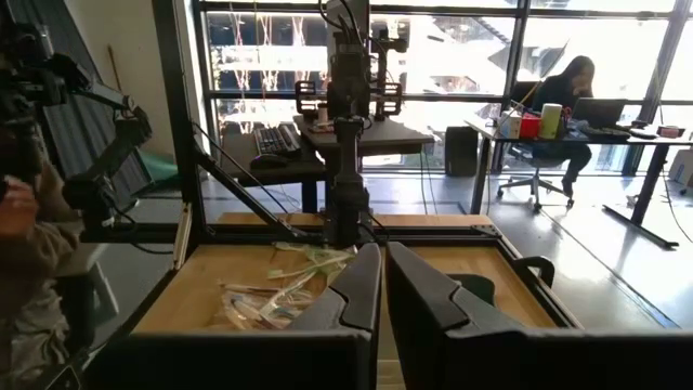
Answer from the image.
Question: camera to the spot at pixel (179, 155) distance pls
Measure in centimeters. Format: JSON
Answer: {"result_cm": 74.7}

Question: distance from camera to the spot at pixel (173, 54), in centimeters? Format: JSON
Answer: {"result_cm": 67.7}

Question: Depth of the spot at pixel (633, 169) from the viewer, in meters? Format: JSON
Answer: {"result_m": 3.637}

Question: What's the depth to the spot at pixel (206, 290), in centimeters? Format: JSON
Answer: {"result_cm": 66.8}

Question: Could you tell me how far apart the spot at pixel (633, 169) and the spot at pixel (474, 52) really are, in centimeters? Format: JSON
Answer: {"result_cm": 208.5}

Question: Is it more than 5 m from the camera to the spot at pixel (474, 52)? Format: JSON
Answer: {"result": false}

